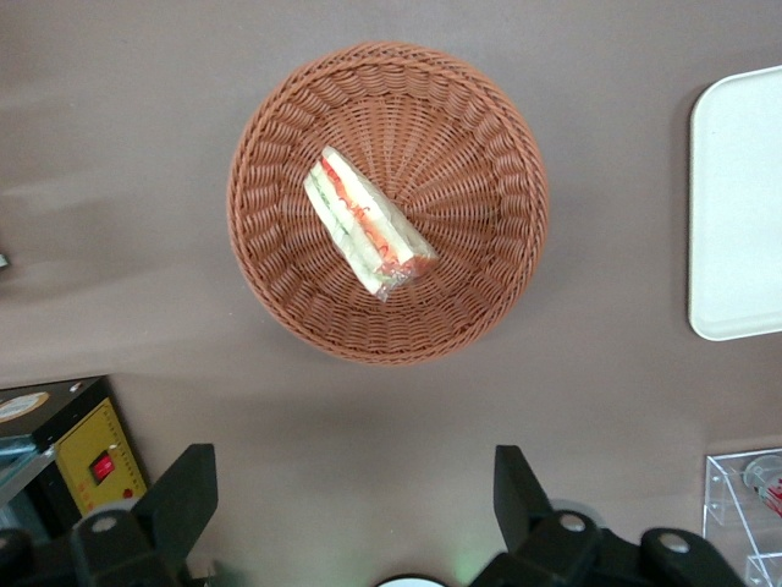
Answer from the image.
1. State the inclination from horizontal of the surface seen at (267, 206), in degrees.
~60°
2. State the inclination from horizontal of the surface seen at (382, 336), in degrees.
~56°
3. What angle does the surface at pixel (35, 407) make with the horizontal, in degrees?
~90°
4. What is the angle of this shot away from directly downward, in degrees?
~19°
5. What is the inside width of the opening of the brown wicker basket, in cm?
~27.2 cm
